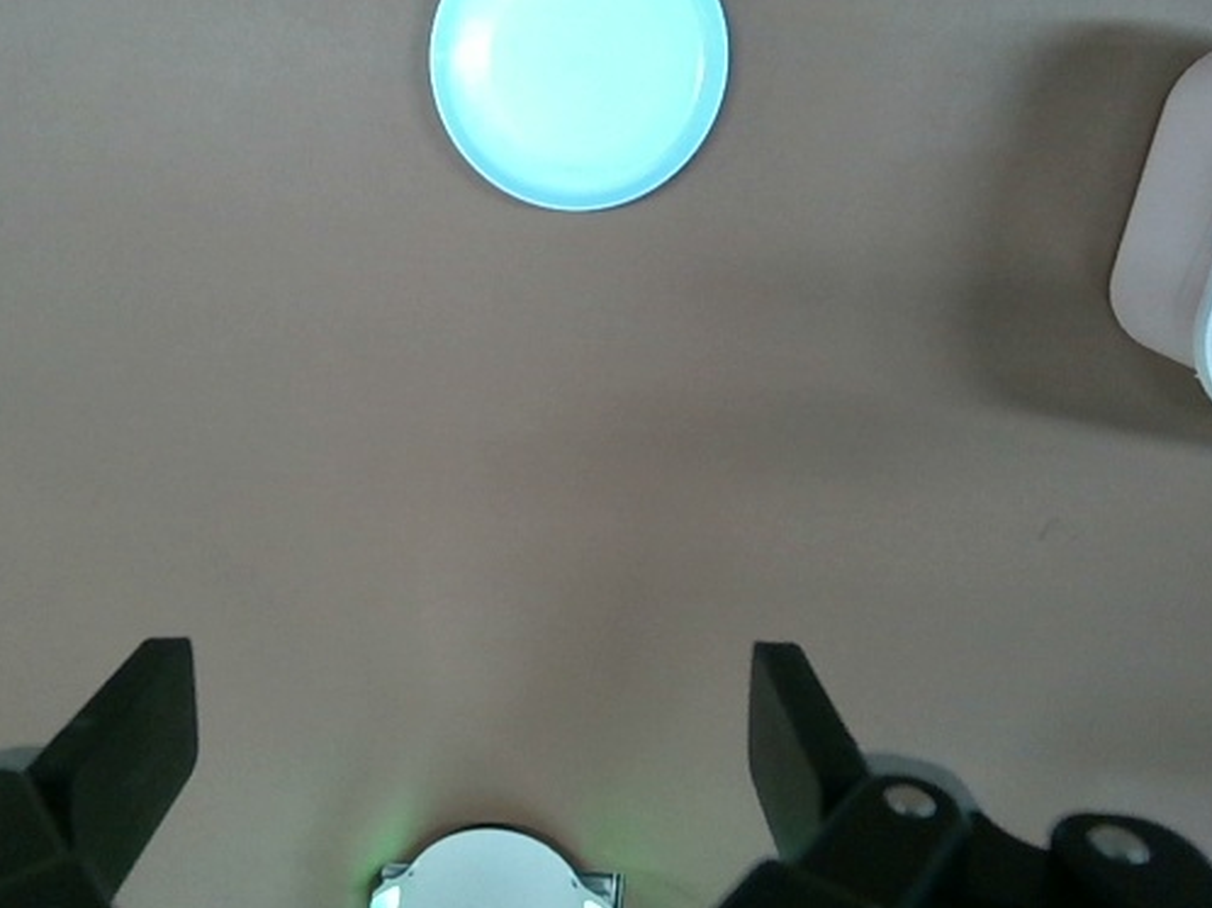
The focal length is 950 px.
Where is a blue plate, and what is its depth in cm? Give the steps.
Location: (580, 57)
Edge pixels: (429, 57), (728, 57)
Size in pixels = 728 − 429 = 299 px
True size ≈ 18.7 cm
Distance = focal length × true size / size in pixels = 950 × 18.7 / 299 = 59.4 cm
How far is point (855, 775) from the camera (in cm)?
11.5
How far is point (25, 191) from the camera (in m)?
0.633
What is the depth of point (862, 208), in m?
0.618
